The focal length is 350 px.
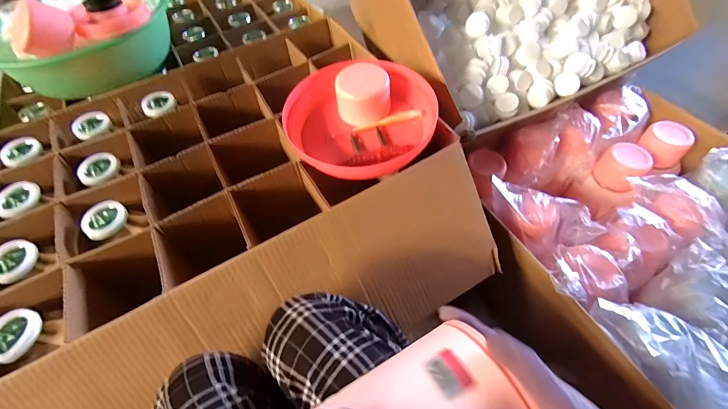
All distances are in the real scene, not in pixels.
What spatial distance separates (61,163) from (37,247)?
158 millimetres

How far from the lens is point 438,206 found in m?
0.522

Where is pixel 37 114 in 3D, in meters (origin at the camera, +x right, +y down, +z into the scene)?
(-0.639, -0.176, 0.692)

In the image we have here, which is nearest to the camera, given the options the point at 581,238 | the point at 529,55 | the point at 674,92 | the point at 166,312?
the point at 166,312

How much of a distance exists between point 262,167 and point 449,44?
0.439 meters

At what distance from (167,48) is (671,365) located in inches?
41.09

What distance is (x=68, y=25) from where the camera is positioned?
1.935 feet

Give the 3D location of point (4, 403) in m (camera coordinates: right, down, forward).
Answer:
(-0.376, 0.209, 0.369)

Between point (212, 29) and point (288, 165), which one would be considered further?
point (212, 29)

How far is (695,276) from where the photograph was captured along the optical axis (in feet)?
1.791

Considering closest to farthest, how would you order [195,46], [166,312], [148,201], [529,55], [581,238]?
[166,312] < [148,201] < [581,238] < [529,55] < [195,46]

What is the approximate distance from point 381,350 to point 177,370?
0.696 feet

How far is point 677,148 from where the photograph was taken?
0.740 meters

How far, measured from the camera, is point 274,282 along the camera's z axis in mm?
466

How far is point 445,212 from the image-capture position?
525mm

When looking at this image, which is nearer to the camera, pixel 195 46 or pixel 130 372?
pixel 130 372

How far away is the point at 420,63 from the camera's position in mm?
632

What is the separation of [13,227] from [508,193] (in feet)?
2.640

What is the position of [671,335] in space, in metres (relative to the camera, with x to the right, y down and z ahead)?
(0.427, 0.182, 0.490)

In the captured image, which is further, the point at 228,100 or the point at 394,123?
the point at 228,100

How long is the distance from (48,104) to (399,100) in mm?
698

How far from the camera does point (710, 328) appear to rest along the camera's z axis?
0.516 meters

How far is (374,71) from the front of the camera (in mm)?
542
